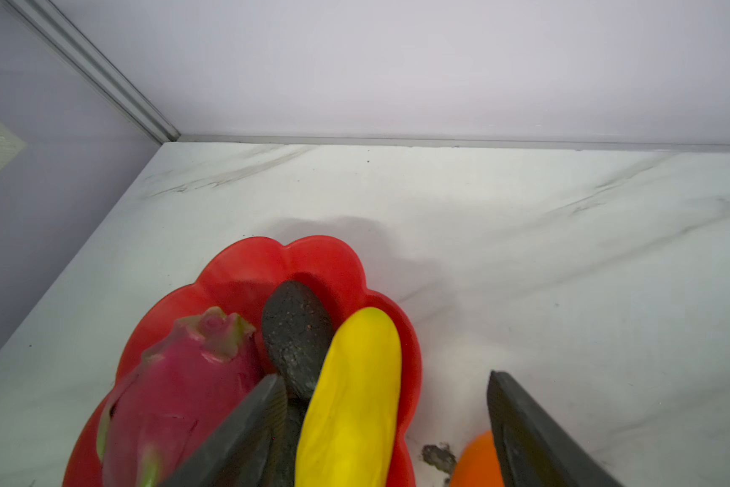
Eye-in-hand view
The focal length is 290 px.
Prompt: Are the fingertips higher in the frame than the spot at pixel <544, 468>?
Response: Yes.

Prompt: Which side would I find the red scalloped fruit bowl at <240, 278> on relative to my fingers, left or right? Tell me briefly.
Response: From what I can see, left.

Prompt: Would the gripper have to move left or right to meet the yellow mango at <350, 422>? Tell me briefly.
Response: Left!

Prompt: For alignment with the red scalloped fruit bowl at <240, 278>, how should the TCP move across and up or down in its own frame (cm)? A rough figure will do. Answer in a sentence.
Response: To center the red scalloped fruit bowl at <240, 278> on the tool axis, the gripper moves 13 cm to the left and 7 cm down.

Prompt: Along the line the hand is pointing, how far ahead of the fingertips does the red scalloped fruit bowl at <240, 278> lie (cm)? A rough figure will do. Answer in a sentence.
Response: That'd be 16 cm.

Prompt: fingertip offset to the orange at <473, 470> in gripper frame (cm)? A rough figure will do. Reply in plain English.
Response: 5 cm to the right, 8 cm down and 1 cm forward from the fingertips.

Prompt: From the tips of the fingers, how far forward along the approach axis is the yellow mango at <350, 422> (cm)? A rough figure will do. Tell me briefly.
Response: 3 cm from the fingertips.

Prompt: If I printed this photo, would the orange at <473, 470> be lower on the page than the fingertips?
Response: Yes.

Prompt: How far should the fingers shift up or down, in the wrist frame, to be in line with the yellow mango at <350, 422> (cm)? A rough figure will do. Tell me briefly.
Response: Around 7 cm down, I think.

